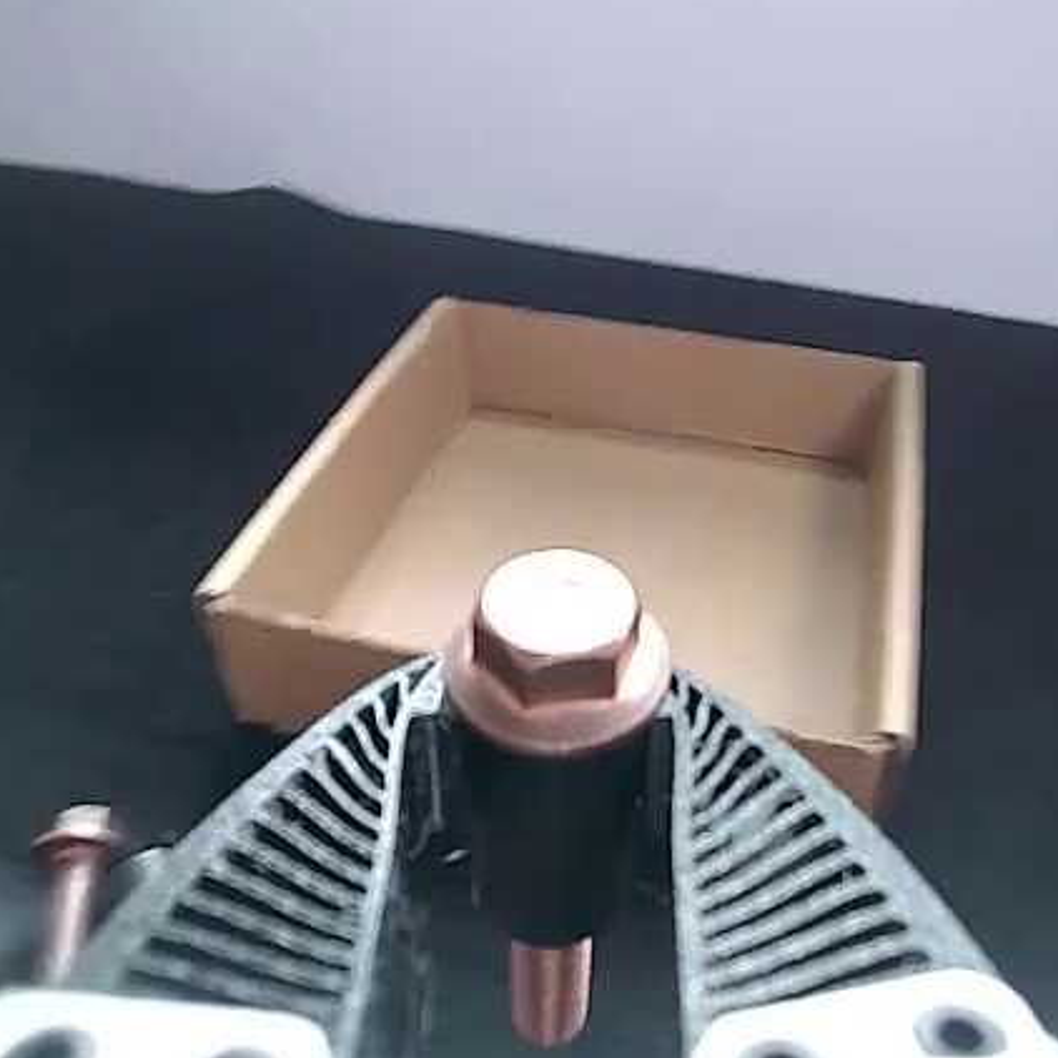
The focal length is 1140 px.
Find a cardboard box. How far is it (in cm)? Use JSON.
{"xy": [745, 472], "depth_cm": 36.7}
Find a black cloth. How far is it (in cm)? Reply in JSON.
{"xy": [81, 364], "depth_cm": 41.7}
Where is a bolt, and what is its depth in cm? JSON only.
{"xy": [76, 848], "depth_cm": 24.0}
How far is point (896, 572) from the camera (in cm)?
27.2
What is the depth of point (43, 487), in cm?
35.8
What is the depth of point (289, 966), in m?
0.09
